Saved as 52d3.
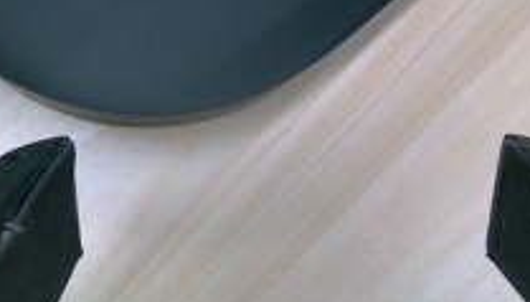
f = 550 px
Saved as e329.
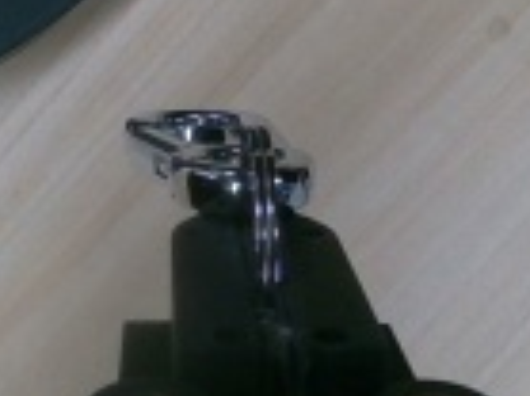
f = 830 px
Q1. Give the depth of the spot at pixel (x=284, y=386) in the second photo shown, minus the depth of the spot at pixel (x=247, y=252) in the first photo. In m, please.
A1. -0.090 m.

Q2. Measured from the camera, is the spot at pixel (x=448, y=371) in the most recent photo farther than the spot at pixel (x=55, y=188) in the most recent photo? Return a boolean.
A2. True

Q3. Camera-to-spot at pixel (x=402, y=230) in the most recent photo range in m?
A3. ~0.225 m.

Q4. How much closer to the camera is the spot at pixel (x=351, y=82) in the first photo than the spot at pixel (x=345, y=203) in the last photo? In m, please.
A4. 0.034 m.

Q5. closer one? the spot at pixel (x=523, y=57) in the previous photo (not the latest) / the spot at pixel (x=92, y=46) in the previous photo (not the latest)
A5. The spot at pixel (x=92, y=46) in the previous photo (not the latest).

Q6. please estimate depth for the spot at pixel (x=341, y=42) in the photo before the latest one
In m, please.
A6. ~0.177 m.

